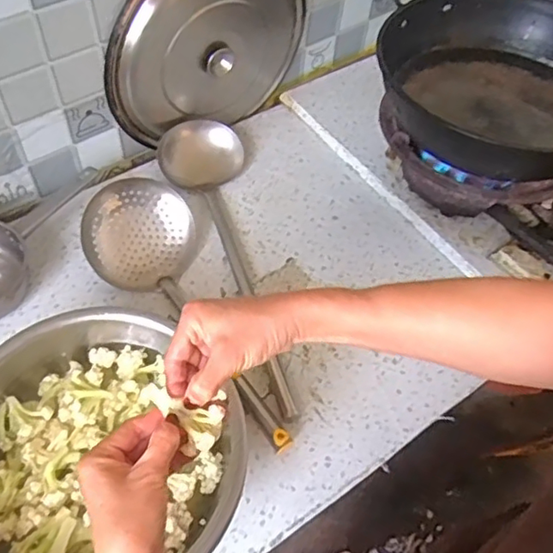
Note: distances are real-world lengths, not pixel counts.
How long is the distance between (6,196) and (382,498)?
1087mm

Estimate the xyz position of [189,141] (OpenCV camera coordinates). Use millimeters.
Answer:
(-142, -219, 915)

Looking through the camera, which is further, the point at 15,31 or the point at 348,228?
the point at 348,228

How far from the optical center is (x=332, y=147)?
1.013 m

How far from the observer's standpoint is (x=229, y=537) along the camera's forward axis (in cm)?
66.8

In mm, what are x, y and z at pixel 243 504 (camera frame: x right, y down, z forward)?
(-40, 263, 690)

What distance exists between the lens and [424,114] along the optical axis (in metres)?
0.728

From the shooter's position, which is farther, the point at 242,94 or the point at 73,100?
the point at 242,94

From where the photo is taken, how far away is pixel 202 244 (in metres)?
0.879

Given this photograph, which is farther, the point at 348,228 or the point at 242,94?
the point at 242,94

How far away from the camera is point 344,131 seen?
39.95 inches

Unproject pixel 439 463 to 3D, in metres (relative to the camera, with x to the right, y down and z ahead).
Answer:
(0.380, 0.438, 1.442)

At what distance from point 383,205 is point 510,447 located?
76.5 centimetres

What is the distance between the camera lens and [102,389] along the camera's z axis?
684 millimetres

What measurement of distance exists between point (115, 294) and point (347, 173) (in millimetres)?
441

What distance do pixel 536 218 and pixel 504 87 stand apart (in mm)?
202

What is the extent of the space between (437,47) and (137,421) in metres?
0.734

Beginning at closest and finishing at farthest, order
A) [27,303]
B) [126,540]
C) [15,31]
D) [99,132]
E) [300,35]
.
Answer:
[126,540]
[15,31]
[27,303]
[99,132]
[300,35]

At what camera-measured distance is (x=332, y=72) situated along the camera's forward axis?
44.29 inches

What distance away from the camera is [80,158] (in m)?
0.893

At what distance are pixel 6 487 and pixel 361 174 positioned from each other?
694mm

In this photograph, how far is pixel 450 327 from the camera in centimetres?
45.5

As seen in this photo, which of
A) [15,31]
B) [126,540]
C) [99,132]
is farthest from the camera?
[99,132]
